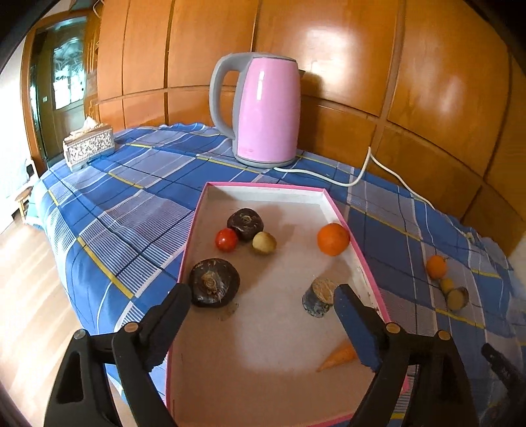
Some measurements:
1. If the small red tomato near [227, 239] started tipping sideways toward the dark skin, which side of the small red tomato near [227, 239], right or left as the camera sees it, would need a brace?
right
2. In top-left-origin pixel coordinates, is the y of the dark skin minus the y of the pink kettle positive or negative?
positive
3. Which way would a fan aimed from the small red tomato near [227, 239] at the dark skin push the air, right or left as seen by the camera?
right
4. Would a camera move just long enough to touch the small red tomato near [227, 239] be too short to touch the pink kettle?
yes
